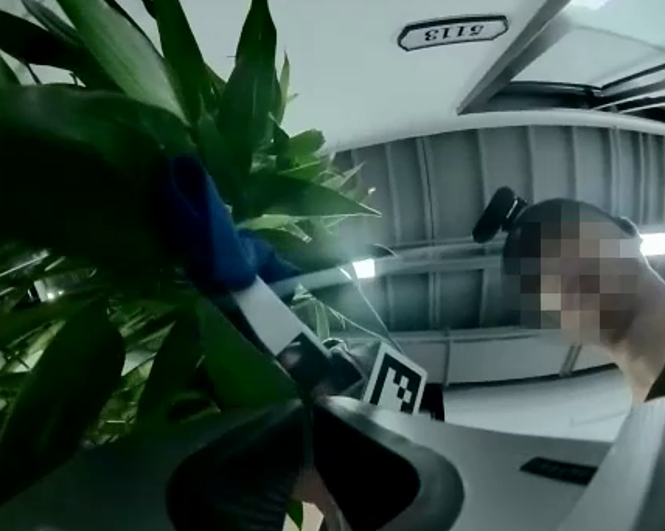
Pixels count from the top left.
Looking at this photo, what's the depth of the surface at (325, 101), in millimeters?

Its depth is about 762 millimeters.

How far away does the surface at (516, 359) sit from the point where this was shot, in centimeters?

It's about 183.8 centimeters away.

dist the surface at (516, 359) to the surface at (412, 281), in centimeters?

Looks like 126.6 centimeters.

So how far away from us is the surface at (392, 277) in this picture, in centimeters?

The surface at (392, 277) sits about 223.3 centimeters away.

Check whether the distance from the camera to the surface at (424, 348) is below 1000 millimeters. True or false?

false

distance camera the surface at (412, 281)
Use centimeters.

Its depth is about 219.7 centimeters.

